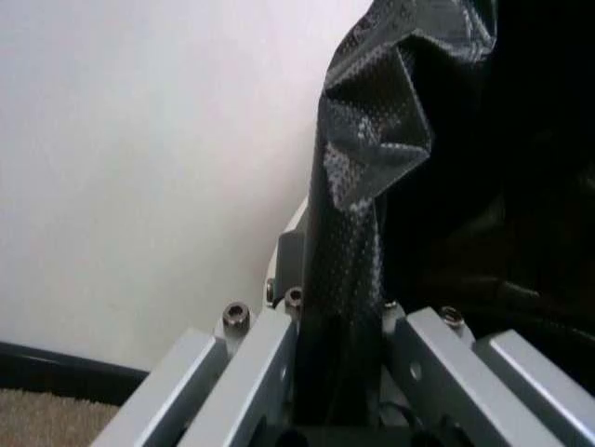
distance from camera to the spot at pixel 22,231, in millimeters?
About 303 millimeters
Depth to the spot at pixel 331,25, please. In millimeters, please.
About 327 millimeters
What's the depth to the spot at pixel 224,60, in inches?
About 12.0 inches
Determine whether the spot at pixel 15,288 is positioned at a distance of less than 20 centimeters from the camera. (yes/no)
No
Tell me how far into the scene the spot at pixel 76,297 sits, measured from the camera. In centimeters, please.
About 34.8 centimeters
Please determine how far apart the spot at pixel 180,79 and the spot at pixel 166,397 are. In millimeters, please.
About 284 millimeters
